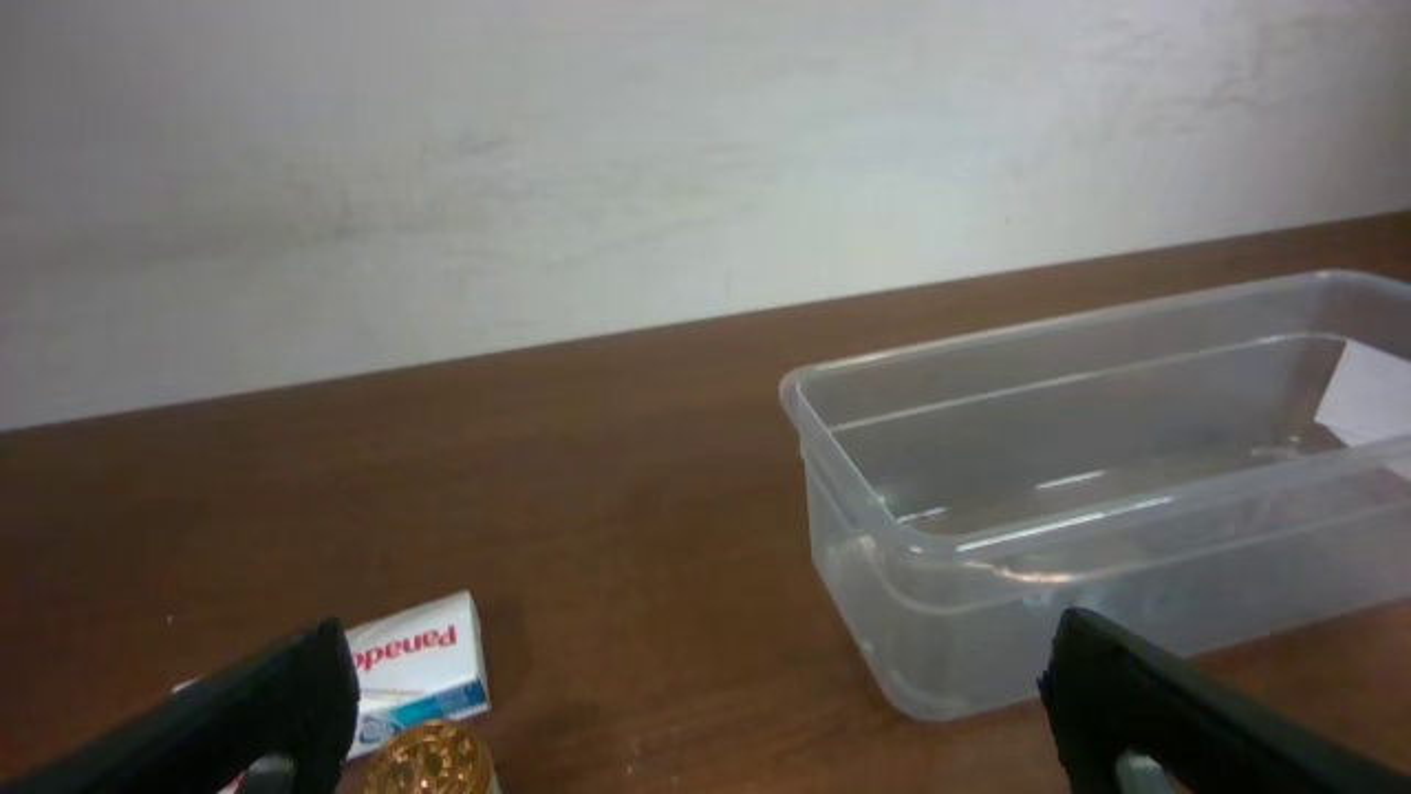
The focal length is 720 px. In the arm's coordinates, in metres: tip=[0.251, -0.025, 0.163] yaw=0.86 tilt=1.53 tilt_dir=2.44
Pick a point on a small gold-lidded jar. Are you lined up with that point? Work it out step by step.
Small gold-lidded jar: pixel (431, 759)
Going straight down, the gripper lands: below the picture
Error right in the picture ≈ -0.095 m
Error up in the picture ≈ 0.072 m
Picture right, in the arm's axes = (cos(yaw), sin(yaw)) = (cos(0.86), sin(0.86)) = (0.652, 0.758)
Picture up, in the arm's axes = (-sin(yaw), cos(yaw)) = (-0.758, 0.652)
Move = error right * picture right + error up * picture up = -0.095 * (0.652, 0.758) + 0.072 * (-0.758, 0.652) = (-0.117, -0.025) m
Goal = tip + move = (0.251, -0.025) + (-0.117, -0.025) = (0.134, -0.050) m
Length of the move = sqrt((-0.117)^2 + (-0.025)^2) = 0.120 m
Lined up (within 0.02 m)? 0.120 >= 0.02, so no
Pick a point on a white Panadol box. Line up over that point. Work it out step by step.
White Panadol box: pixel (408, 660)
Going straight down, the gripper lands: below the picture
Error right in the picture ≈ -0.132 m
Error up in the picture ≈ 0.133 m
Picture right, in the arm's axes = (cos(yaw), sin(yaw)) = (cos(0.86), sin(0.86)) = (0.652, 0.758)
Picture up, in the arm's axes = (-sin(yaw), cos(yaw)) = (-0.758, 0.652)
Move = error right * picture right + error up * picture up = -0.132 * (0.652, 0.758) + 0.133 * (-0.758, 0.652) = (-0.187, -0.013) m
Goal = tip + move = (0.251, -0.025) + (-0.187, -0.013) = (0.064, -0.038) m
Length of the move = sqrt((-0.187)^2 + (-0.013)^2) = 0.187 m
Lined up already (within 0.02 m)? 0.187 >= 0.02, so no
